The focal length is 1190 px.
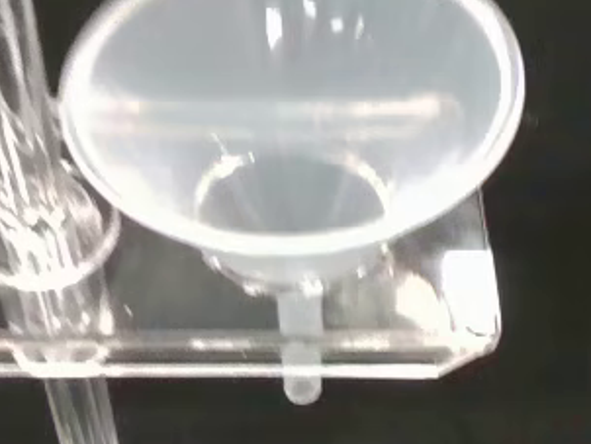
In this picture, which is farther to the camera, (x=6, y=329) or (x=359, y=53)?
(x=359, y=53)

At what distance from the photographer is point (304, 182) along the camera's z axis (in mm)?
275

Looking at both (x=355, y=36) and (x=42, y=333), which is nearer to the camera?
(x=42, y=333)

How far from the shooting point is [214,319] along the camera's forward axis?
0.816 feet

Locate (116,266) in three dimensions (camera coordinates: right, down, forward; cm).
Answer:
(-3.9, 1.0, 25.8)

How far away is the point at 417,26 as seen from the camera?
0.870 ft

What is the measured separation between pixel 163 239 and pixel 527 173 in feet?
0.999

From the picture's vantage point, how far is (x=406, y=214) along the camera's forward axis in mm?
219

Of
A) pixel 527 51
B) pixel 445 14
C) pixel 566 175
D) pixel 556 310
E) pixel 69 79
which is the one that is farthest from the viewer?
pixel 527 51

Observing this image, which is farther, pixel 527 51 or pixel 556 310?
pixel 527 51

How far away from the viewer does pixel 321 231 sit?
10.52 inches

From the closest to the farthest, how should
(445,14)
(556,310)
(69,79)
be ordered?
1. (69,79)
2. (445,14)
3. (556,310)

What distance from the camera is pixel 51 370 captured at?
0.247 m

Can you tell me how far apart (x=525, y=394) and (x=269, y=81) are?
8.73 inches

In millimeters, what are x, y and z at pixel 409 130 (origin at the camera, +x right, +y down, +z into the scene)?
(25, -20, 270)

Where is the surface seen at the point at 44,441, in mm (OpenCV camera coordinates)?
(-94, 82, 436)

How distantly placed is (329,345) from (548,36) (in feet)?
1.284

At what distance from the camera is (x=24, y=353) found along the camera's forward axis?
246 mm

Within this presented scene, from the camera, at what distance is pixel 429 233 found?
264 mm

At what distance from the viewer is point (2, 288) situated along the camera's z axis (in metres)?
0.253

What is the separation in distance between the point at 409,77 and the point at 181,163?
0.054 meters

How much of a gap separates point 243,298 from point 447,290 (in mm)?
43
